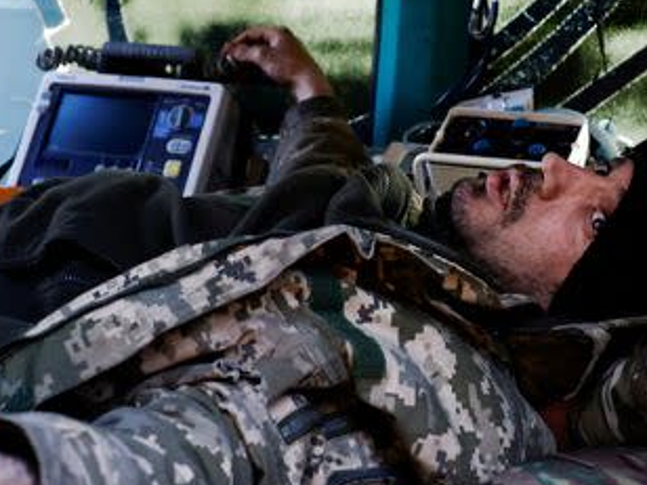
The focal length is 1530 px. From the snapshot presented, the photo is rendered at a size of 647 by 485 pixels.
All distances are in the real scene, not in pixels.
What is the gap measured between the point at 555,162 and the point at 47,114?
63.6 inches

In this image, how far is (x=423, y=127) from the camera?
129 inches

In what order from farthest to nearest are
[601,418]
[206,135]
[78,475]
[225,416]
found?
[206,135]
[601,418]
[225,416]
[78,475]

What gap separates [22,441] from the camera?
1.10 m

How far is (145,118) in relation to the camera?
330 cm

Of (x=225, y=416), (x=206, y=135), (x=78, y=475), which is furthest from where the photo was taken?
(x=206, y=135)

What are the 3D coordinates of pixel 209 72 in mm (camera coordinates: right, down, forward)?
(-252, -376, 3390)

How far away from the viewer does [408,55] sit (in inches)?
136

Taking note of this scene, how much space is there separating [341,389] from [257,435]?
0.15 meters

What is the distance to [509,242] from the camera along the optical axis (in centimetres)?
205

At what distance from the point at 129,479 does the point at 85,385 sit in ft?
0.97

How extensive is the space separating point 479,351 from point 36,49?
258 centimetres

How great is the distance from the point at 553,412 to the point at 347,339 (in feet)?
1.05

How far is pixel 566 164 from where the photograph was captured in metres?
2.08

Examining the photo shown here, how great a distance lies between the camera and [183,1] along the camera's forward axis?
380 centimetres

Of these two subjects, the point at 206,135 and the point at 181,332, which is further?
the point at 206,135

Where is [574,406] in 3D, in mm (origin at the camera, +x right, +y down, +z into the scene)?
(276, 180, 1674)

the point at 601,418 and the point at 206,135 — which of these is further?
the point at 206,135

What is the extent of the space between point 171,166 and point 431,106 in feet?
2.10

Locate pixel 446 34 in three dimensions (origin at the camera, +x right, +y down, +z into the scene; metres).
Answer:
(0.28, -0.47, 3.45)

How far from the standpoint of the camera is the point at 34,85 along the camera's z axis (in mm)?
3959

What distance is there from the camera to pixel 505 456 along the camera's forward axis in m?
1.53
